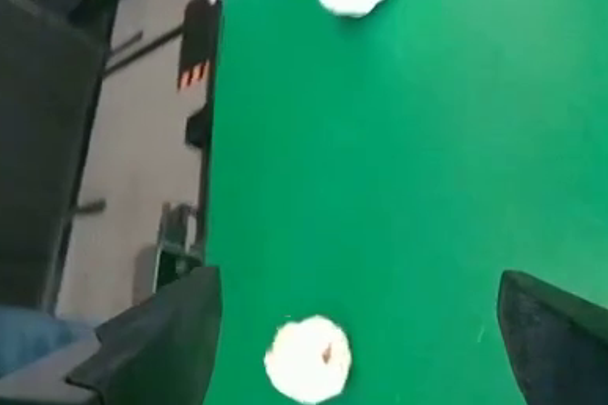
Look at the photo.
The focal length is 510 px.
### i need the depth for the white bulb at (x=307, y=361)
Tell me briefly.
Relative to the camera, the white bulb at (x=307, y=361) sits at a depth of 277 mm.

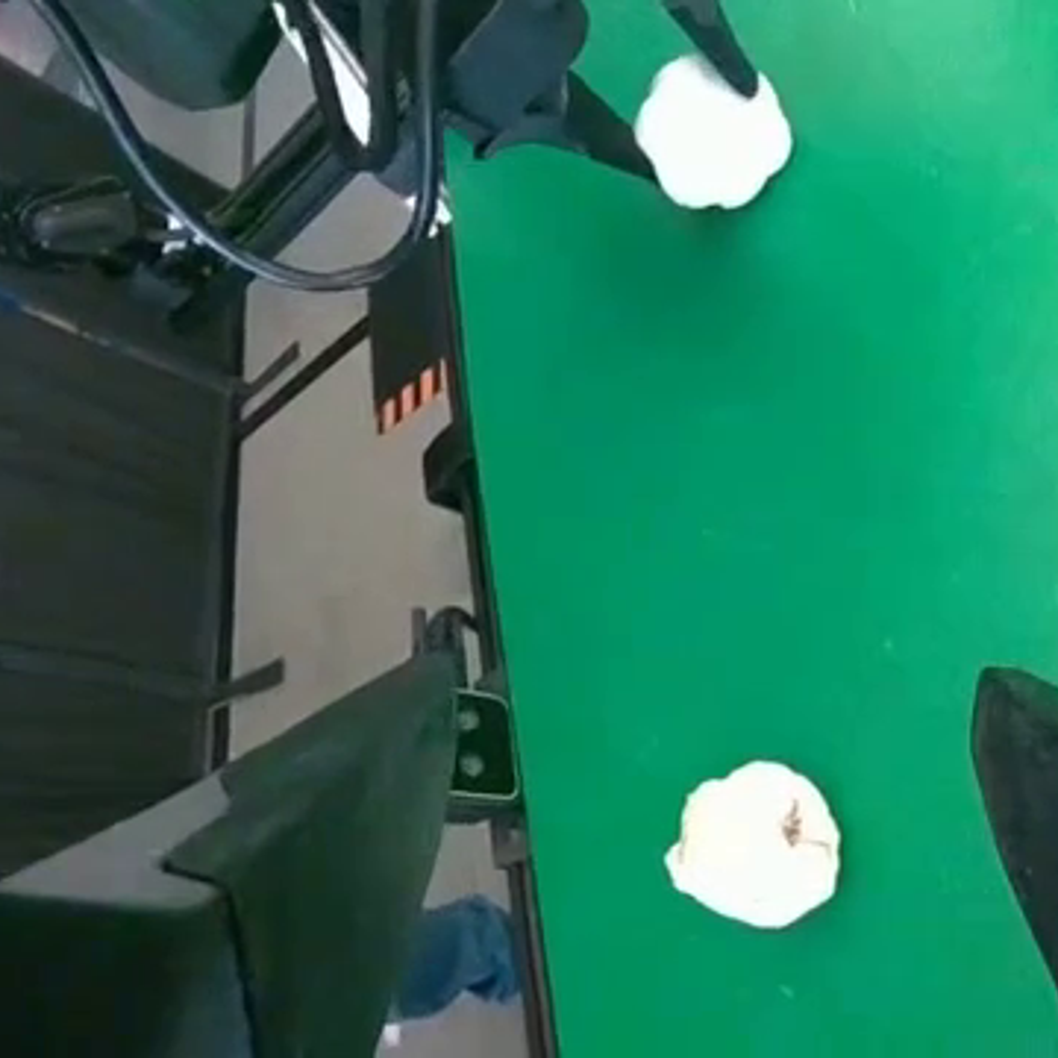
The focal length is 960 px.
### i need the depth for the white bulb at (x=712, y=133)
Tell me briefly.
Relative to the camera, the white bulb at (x=712, y=133) sits at a depth of 360 mm.

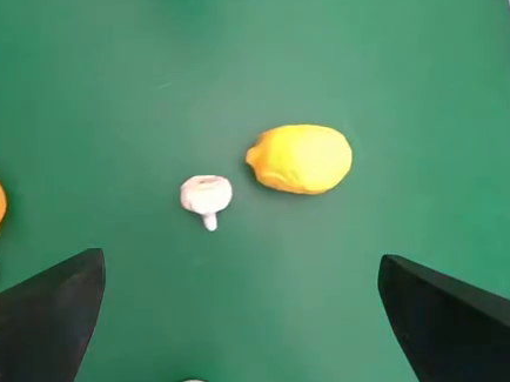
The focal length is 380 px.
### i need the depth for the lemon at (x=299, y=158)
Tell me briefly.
Relative to the camera, the lemon at (x=299, y=158) sits at a depth of 244 mm.

